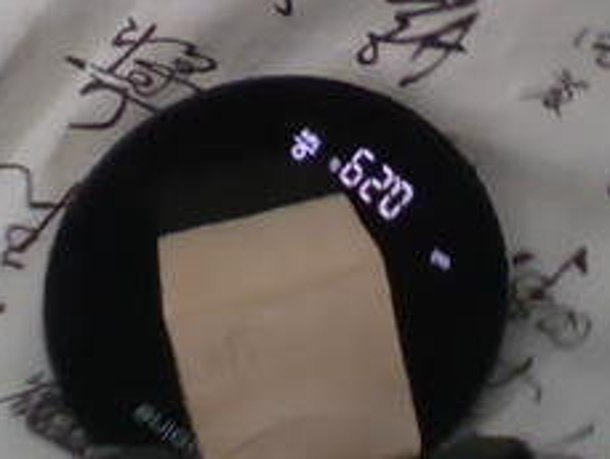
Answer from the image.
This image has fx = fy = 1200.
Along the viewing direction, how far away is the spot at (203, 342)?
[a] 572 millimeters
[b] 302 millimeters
b

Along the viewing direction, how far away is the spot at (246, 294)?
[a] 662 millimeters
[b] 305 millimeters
b

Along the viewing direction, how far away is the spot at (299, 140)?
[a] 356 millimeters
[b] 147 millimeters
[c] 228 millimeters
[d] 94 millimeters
a

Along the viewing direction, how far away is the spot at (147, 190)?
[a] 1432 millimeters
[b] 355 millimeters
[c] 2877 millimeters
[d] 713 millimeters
b

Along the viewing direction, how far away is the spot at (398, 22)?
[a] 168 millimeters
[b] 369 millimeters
b

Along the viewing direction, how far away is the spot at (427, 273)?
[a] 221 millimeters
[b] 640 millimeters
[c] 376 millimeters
c

